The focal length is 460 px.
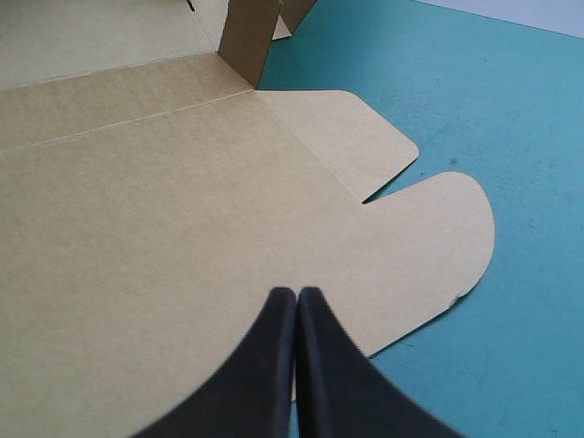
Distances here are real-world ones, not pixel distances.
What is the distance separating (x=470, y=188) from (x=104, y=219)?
29.2cm

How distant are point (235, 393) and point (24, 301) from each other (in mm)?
256

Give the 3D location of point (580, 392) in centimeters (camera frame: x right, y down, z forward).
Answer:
(17.0, 10.2, 28.0)

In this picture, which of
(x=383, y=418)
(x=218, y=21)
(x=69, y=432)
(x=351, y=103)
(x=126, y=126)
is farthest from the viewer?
(x=218, y=21)

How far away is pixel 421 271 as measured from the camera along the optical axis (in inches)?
12.92

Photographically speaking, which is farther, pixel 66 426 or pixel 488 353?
pixel 488 353

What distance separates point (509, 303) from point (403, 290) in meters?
0.072

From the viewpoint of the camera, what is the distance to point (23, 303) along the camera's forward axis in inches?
11.00

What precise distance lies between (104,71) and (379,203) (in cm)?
30.0

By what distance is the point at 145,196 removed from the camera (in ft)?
1.141

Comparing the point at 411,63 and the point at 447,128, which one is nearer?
the point at 447,128

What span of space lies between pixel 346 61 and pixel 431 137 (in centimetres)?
14.9

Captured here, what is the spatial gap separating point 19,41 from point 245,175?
280 millimetres

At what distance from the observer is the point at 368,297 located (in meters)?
0.308

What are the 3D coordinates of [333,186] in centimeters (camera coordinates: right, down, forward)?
(3.4, -2.7, 37.8)

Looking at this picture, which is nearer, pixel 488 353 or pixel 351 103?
pixel 488 353

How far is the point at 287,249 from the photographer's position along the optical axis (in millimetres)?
328

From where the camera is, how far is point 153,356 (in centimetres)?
26.6

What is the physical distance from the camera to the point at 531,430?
0.861 feet

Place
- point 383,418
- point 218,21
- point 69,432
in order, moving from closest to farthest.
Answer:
point 383,418 → point 69,432 → point 218,21

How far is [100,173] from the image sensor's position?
0.359 metres

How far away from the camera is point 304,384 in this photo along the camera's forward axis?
0.093 meters

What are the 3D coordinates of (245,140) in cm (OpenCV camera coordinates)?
(-4.1, -7.0, 40.6)
